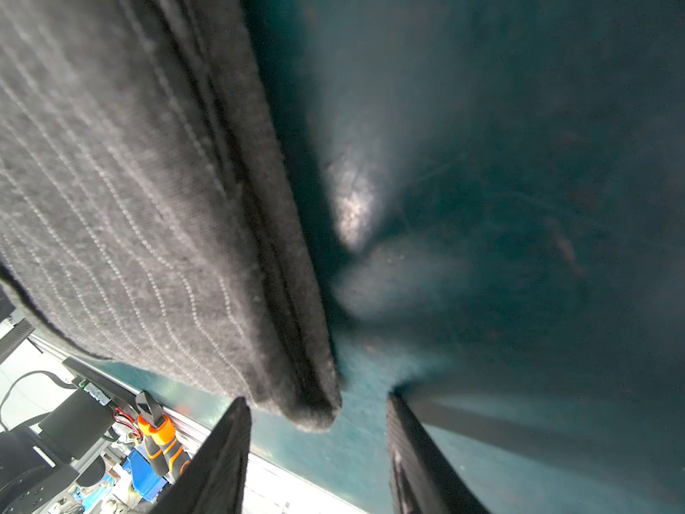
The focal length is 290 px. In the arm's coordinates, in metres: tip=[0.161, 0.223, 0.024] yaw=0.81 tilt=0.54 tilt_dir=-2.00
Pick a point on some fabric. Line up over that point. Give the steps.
Fabric: pixel (82, 124)
Spot straight below the gripper: (326, 372)
Gap right in the picture: about -0.040 m
Gap up in the picture: about 0.082 m
Picture right, in the arm's axes = (cos(yaw), sin(yaw)) = (cos(0.81), sin(0.81)) = (0.689, 0.724)
Picture up, in the arm's axes = (-sin(yaw), cos(yaw)) = (-0.724, 0.689)
Move = gap right * picture right + gap up * picture up = -0.040 * (0.689, 0.724) + 0.082 * (-0.724, 0.689) = (-0.087, 0.028) m
Target = tip + move = (0.161, 0.223) + (-0.087, 0.028) = (0.074, 0.251) m
Distance to move = sqrt((-0.087)^2 + 0.028^2) = 0.091 m
Lined up before the move (within 0.02 m)? 0.091 >= 0.02, so no
